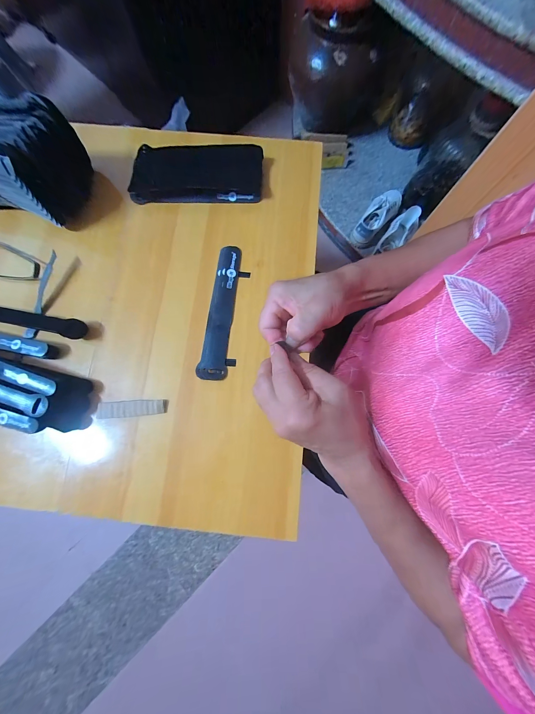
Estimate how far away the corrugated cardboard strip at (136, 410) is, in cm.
32.1
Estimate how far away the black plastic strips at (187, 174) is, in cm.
39.2
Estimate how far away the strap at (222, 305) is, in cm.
34.6
